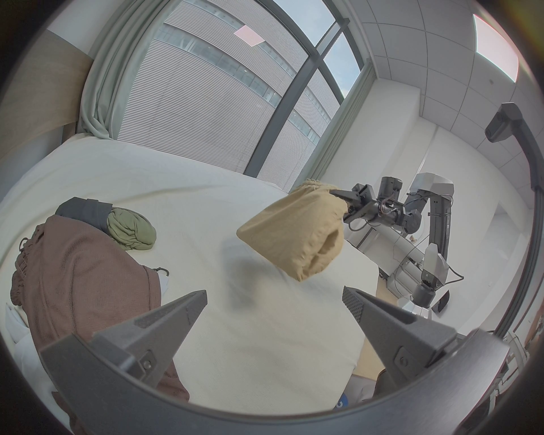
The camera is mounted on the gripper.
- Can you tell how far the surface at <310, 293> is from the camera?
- 42.1 centimeters
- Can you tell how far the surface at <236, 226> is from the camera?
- 54.0 centimeters
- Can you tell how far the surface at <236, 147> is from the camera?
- 139.6 centimeters
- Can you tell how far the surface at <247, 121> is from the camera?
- 127.9 centimeters
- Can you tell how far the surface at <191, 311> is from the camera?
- 7.1 centimeters
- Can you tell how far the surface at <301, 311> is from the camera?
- 34.5 centimeters
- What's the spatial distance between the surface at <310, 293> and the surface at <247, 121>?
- 151.3 centimeters
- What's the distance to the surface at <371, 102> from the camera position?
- 165.9 centimeters
